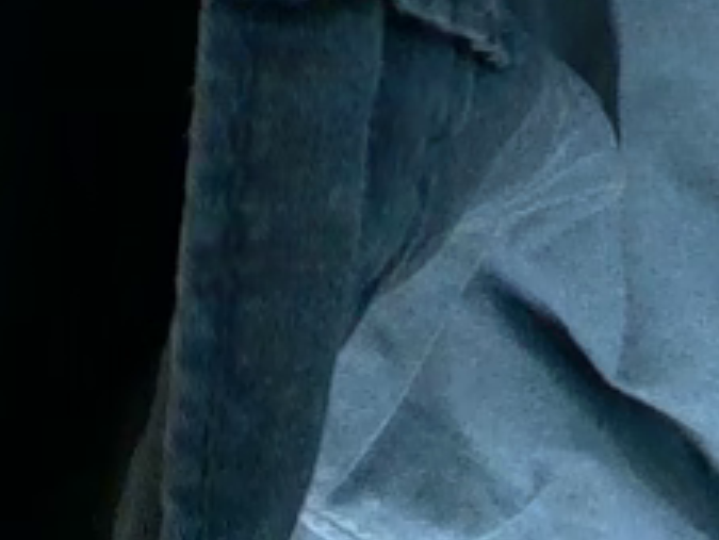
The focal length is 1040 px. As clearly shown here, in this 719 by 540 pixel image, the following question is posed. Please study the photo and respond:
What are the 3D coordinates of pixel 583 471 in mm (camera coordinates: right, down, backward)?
(45, 42, -231)

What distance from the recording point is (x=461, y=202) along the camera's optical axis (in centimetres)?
18.4

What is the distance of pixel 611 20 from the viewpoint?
180mm

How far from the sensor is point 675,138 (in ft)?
0.643

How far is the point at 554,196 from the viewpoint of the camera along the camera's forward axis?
0.635ft

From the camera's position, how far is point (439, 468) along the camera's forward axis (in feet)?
0.729

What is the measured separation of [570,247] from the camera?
0.662 ft

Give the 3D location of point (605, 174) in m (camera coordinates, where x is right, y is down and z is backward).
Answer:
(0.042, -0.017, -0.195)

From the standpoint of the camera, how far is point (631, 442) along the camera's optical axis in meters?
0.232

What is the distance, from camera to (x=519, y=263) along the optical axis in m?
0.201

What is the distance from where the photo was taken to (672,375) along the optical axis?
8.86 inches

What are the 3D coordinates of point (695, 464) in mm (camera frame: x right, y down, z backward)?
(71, 42, -243)

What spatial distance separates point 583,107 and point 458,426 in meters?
0.070
